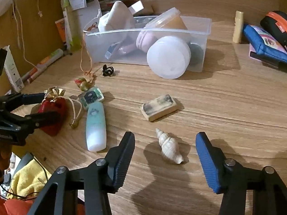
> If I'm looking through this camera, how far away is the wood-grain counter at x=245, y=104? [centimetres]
I'd say 17.2 centimetres.
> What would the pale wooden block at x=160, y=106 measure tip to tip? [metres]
around 0.042 metres
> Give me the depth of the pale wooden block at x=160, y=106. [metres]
Depth: 0.162 metres.
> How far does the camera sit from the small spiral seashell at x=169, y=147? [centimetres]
It's about 11.9 centimetres away.
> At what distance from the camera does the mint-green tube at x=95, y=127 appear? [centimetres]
Depth: 13.7 centimetres.
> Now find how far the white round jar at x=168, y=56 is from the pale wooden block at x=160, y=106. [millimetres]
82 millimetres
